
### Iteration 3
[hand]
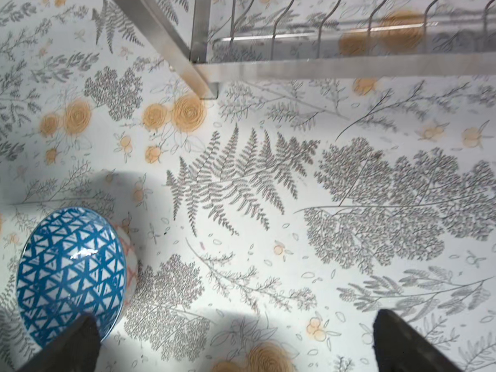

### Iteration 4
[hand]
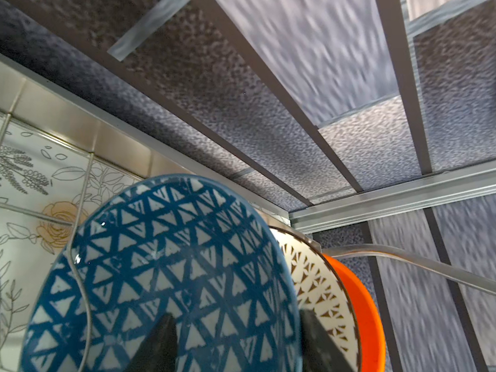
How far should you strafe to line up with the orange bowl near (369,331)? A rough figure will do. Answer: 92 millimetres to the right, approximately.
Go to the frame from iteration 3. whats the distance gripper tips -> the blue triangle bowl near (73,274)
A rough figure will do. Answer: roughly 254 millimetres

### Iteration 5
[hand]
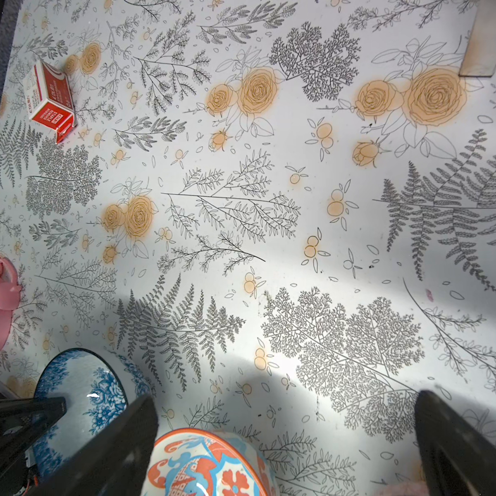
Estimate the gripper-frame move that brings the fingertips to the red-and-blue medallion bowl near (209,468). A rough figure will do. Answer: 63 millimetres to the left, 167 millimetres down and 68 millimetres forward from the fingertips.

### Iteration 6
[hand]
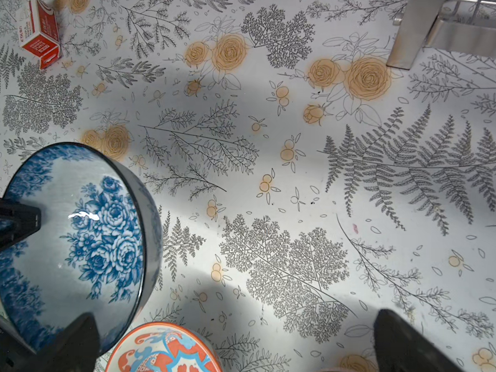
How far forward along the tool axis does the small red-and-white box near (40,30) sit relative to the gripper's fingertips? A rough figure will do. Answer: 352 millimetres.
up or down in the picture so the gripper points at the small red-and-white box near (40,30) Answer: Go up to aim at the small red-and-white box near (40,30).

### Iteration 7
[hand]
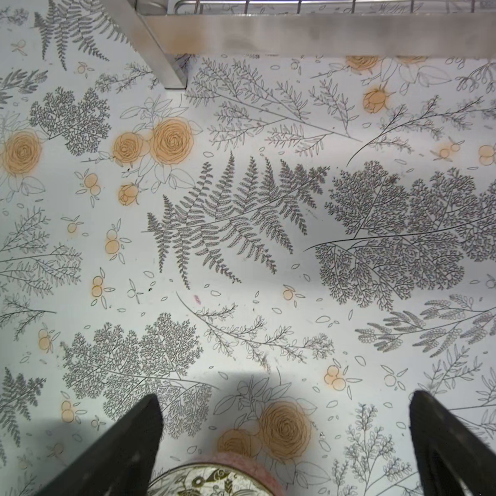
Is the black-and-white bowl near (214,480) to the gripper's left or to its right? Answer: The black-and-white bowl near (214,480)? left.
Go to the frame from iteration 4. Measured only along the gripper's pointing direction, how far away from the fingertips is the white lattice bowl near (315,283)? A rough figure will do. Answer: The white lattice bowl near (315,283) is 64 millimetres ahead.
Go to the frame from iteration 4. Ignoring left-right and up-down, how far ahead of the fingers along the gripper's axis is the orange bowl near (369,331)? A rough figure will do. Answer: I'd say 65 millimetres.
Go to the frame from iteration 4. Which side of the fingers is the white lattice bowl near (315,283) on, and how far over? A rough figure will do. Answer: Roughly 49 millimetres to the right.
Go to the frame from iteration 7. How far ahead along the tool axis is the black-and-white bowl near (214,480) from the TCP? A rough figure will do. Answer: 46 millimetres along the approach axis.
